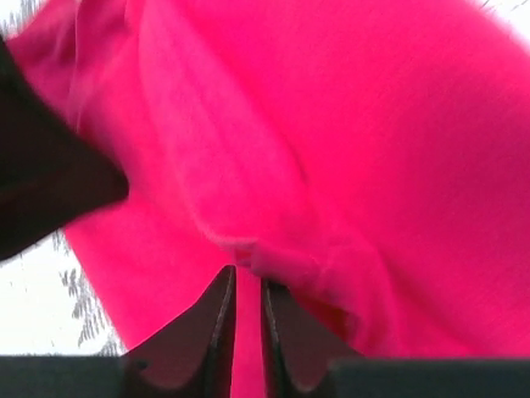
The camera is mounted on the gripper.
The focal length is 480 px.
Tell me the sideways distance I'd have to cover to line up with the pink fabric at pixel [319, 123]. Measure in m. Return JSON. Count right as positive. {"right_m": 0.024}
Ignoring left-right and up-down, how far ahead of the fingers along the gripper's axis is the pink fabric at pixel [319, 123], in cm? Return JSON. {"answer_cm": 4.5}
